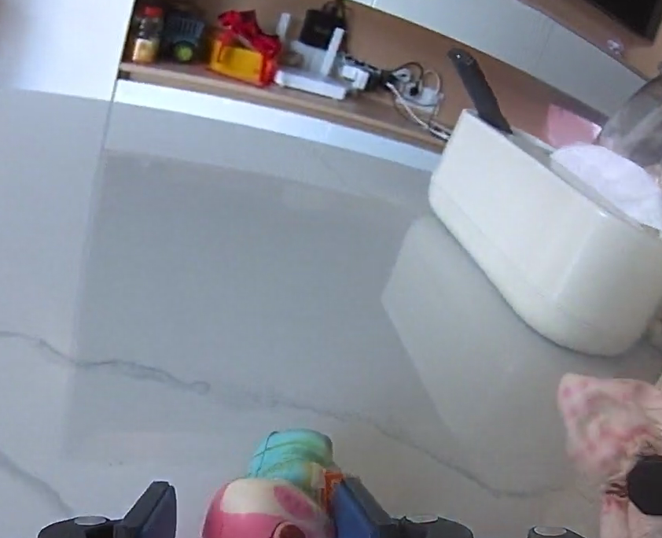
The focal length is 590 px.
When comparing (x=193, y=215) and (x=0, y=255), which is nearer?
(x=0, y=255)

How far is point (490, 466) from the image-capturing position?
0.26 m

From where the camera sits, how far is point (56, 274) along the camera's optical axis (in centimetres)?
26.8

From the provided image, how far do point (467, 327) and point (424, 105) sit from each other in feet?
5.33

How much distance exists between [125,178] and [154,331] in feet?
0.58

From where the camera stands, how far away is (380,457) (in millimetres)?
239

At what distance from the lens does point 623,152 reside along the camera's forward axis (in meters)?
0.49

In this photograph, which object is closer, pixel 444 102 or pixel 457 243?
pixel 457 243

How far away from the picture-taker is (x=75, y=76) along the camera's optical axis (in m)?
1.27

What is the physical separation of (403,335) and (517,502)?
0.391ft

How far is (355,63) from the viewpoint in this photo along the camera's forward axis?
5.856ft

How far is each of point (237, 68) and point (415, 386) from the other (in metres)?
1.38

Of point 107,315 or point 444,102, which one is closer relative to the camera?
point 107,315

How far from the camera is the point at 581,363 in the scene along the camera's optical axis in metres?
0.39

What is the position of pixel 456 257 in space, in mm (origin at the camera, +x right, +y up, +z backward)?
(100, 11, -472)

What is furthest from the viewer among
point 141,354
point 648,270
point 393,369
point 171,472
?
point 648,270

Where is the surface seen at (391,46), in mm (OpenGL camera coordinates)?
(204, 708, -1808)

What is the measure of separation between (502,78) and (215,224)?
1629 mm

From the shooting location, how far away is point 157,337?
0.836 feet

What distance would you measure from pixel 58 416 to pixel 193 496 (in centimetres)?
5.8

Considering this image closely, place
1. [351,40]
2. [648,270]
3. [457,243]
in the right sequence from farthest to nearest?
[351,40], [457,243], [648,270]

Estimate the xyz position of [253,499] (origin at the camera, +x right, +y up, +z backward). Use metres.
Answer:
(-0.017, -0.053, -0.129)

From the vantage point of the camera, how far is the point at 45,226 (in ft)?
1.00
